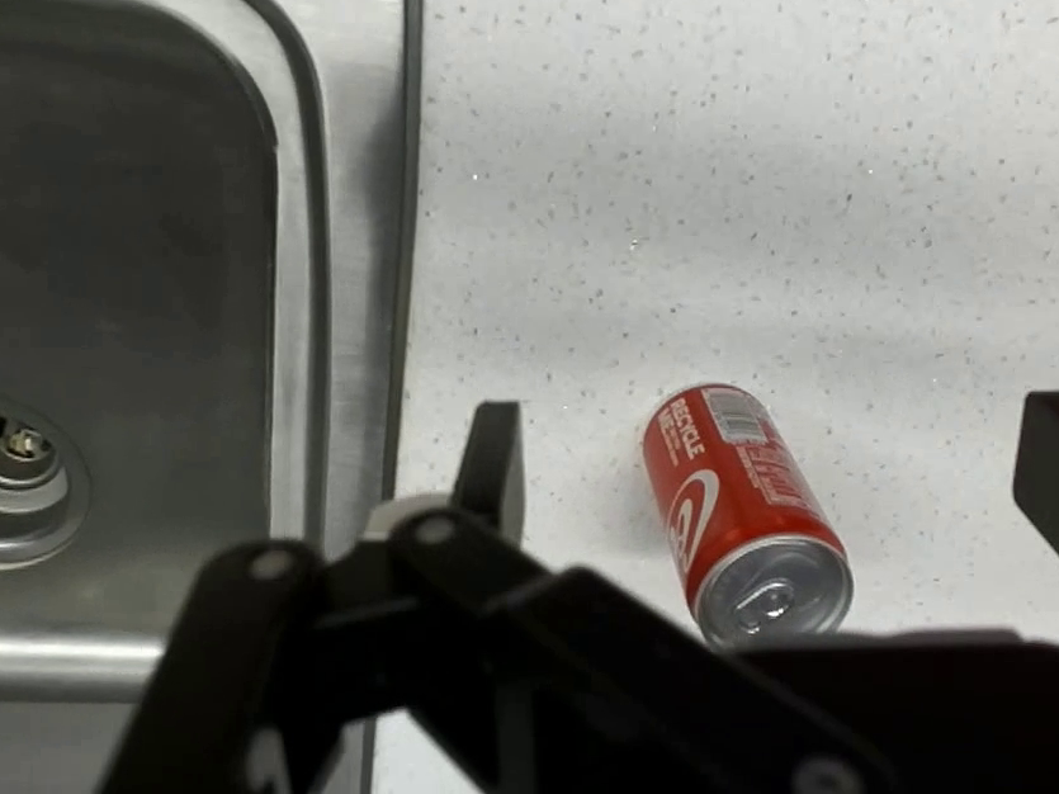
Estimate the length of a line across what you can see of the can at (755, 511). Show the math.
Physical span ≈ 5.3 cm
Edges: (670, 538), (813, 494)
Apparent span = √((813 - 670)² + (538 - 494)²) = 150 px
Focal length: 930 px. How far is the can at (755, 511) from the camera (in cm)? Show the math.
Depth = focal length · physical span / apparent span = 930 · 5.3 / 150 = 32.9 cm
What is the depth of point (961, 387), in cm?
40.9
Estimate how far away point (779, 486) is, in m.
0.33
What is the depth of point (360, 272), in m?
0.34
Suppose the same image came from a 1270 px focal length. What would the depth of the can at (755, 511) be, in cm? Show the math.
Depth = focal length · physical span / apparent span = 1270 · 5.3 / 150 = 44.9 cm
